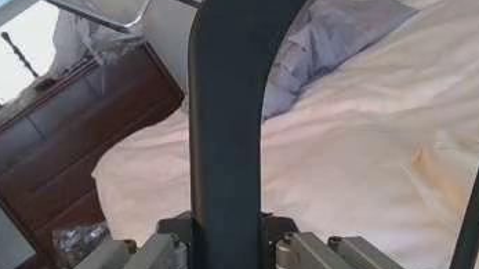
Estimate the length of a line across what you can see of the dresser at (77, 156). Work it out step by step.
Actual span ~ 113.2 cm
Edge pixels: (6, 214), (173, 80)
Span in pixels = sqrt((173 - 6)**2 + (214 - 80)**2) = 214 px
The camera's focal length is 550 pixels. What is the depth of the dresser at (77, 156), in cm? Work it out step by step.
Depth = focal length * actual span / span in pixels = 550 * 113.2 / 214 = 290.9 cm
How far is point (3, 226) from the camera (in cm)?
327.9
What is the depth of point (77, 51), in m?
2.929
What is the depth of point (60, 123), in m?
2.878
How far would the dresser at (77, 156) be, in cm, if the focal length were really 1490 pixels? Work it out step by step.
Depth = focal length * actual span / span in pixels = 1490 * 113.2 / 214 = 788.2 cm
